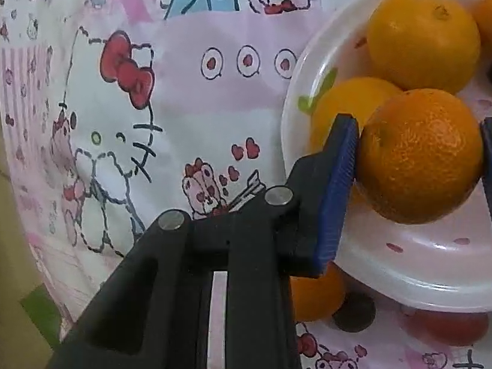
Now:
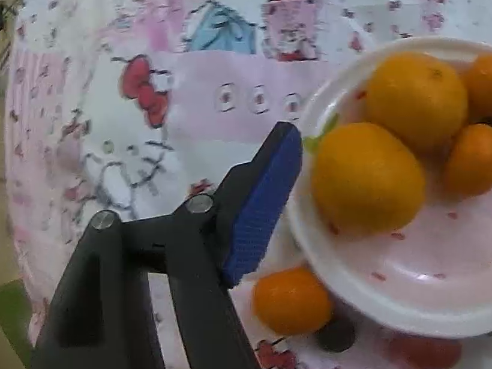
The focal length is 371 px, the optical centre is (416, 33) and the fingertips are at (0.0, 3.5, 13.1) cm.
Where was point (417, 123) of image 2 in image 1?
[424, 71]
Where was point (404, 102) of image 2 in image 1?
[408, 48]
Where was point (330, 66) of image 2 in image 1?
[323, 13]
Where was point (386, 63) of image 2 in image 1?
[385, 5]
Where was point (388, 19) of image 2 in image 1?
out of view
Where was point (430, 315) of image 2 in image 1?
[453, 288]
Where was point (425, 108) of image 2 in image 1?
[432, 53]
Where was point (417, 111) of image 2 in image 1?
[423, 57]
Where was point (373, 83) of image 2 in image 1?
[372, 28]
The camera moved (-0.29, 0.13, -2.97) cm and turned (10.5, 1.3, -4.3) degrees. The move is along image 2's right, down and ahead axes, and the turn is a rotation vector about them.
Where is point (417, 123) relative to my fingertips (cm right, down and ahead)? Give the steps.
Same point in image 1: (424, 71)
Lens distortion: too large to triangulate
Estimated depth: about 20.4 cm
Right of the camera: about 0.1 cm
Down from the camera: about 5.1 cm
Offset = (right, down, depth) - fingertips = (0.1, 5.1, 20.4) - (0.0, 3.5, 13.1) = (0.1, 1.6, 7.3) cm
If I closed now, would that point be between the fingertips? no
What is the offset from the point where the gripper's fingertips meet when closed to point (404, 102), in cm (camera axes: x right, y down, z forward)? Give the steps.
Same point in image 1: (408, 48)
Lens distortion: small
Without the rotation = (408, 48) rotated by (-10.5, -1.3, 4.3) degrees = (396, 116)
Parallax in y = 116 - 102 = 14 px
Pixels from centre = 116 - 33 = 83 px
Depth = (focal length * move down - pixels from centre * move ahead) / parallax = (371 * 0.13 - 83 * (-2.97)) / 14 = (48.23 - (-246.51)) / 14 = 294.74 / 14 = 21.1 cm
Right of the camera = (x - centre x) * depth / focal length = (404 - 416) * 21.1 / 371 = -0.7 cm
Down from the camera = (y - centre y) * depth / focal length = (102 - 33) * 21.1 / 371 = 3.9 cm
Offset = (right, down, depth) - fingertips = (-0.7, 3.9, 21.1) - (0.0, 3.5, 13.1) = (-0.7, 0.4, 8.0) cm
If I closed now, would that point be between the fingertips? no
